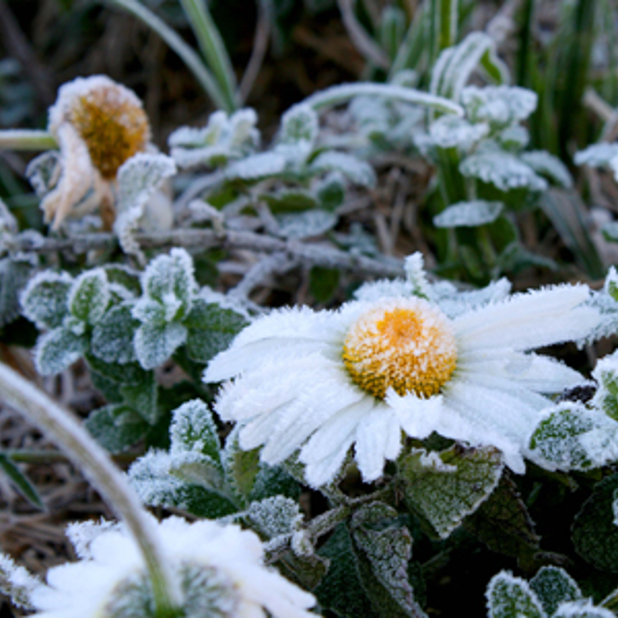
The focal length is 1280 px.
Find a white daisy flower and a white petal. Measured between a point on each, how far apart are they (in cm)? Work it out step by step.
White daisy flower: pixel (398, 373), depth: about 15.8 cm
White petal: pixel (530, 320), depth: about 16.4 cm
Gap across the image: about 1.8 cm
Depth gap = 16.4 - 15.8 = 0.6 cm
Straight-line distance = sqrt(gap across the image^2 + depth gap^2) = sqrt(1.8^2 + 0.6^2) = 1.9 cm
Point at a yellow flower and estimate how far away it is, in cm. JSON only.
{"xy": [93, 145], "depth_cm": 20.9}
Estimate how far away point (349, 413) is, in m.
0.16
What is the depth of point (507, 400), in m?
0.16
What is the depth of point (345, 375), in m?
0.16
